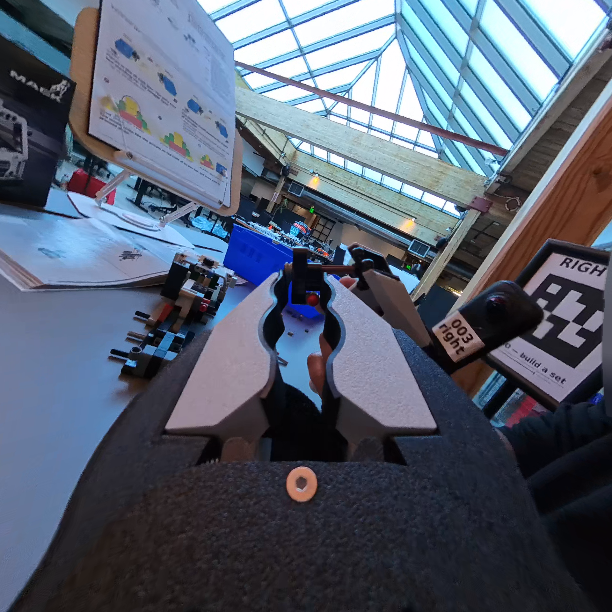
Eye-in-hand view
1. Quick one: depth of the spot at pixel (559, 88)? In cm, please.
258.1 cm
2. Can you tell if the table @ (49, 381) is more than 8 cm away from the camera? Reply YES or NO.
YES
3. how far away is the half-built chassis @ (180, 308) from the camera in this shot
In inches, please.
11.3 in
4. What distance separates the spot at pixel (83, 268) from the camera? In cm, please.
29.8 cm
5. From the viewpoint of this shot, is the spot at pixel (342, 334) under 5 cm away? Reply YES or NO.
NO
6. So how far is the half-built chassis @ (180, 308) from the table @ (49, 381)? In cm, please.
13.4 cm
